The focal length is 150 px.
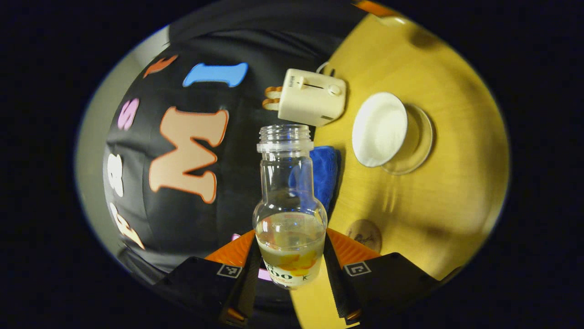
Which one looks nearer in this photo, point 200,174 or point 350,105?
point 350,105

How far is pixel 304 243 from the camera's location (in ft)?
0.301

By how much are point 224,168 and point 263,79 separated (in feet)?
1.345

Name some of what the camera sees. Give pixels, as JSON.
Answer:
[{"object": "glass saucer", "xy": [421, 137]}, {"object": "white teacup", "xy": [378, 130]}, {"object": "round brown coaster", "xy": [363, 235]}]

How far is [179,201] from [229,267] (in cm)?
50.6

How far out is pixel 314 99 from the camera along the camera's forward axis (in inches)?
11.35

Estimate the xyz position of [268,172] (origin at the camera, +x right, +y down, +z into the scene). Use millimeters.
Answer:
(-15, 3, 96)

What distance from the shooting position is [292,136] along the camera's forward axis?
9.2cm

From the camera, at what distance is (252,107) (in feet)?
1.537

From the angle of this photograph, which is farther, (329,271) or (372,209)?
(372,209)

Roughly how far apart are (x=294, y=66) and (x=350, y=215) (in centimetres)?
61.5

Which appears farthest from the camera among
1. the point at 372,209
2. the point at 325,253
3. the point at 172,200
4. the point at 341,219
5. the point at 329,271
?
the point at 172,200

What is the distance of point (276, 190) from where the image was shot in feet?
0.318

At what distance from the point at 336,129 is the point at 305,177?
0.301 metres

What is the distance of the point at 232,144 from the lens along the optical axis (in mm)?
455

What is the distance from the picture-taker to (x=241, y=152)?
46.2 cm

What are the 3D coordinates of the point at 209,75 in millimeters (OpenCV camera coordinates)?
(-336, -431, 413)

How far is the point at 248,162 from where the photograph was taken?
46.8 cm
